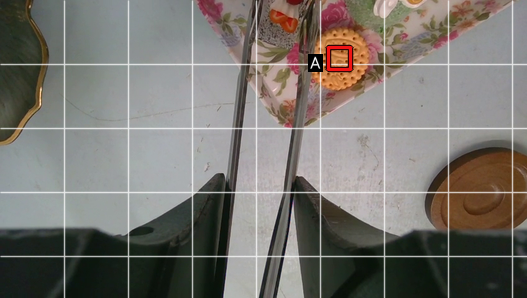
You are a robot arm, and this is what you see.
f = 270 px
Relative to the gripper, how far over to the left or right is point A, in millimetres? Right 62 millimeters
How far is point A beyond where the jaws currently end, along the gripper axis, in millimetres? 108 millimeters
